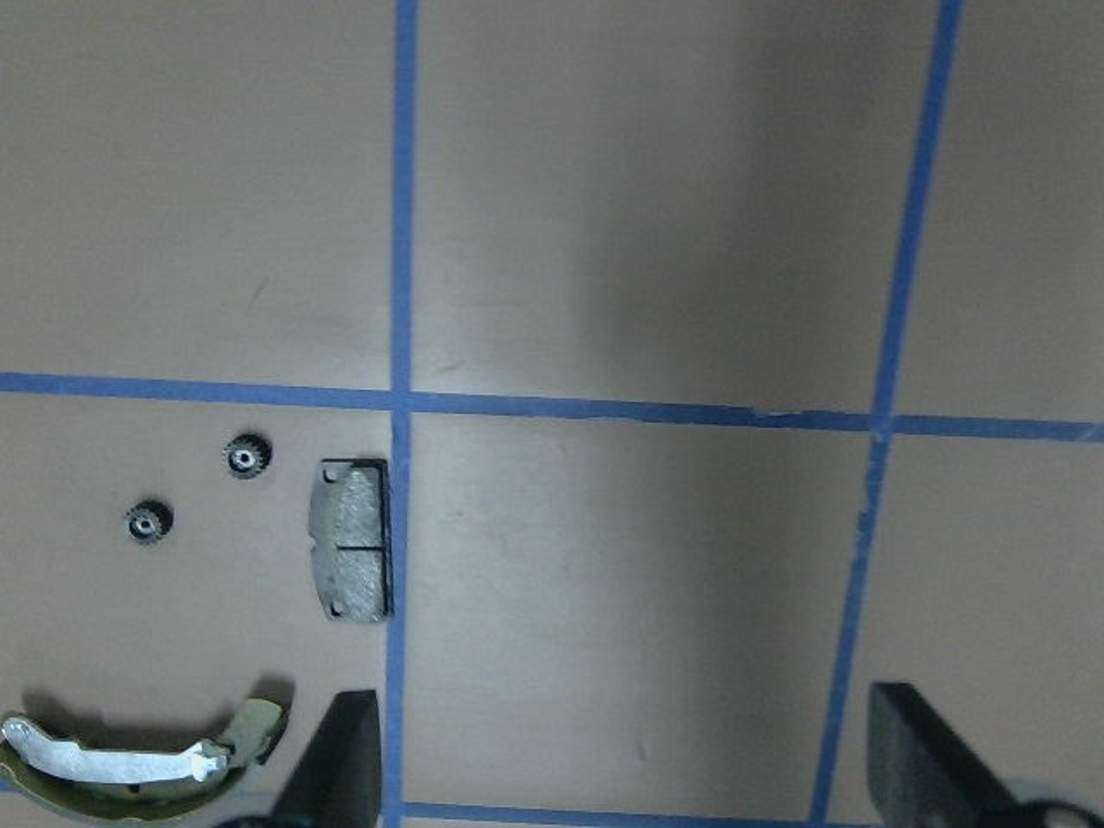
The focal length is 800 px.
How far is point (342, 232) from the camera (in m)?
0.380
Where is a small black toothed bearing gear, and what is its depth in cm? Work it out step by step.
Pixel: (247, 456)
Edges: (231, 472), (264, 439)
Size in pixels = sqrt((264 - 231)^2 + (472 - 439)^2) = 47 px
Real size: about 2.3 cm
Distance = focal length * real size / size in pixels = 800 * 2.3 / 47 = 39.1 cm
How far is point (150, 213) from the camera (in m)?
0.379
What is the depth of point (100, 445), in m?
0.406
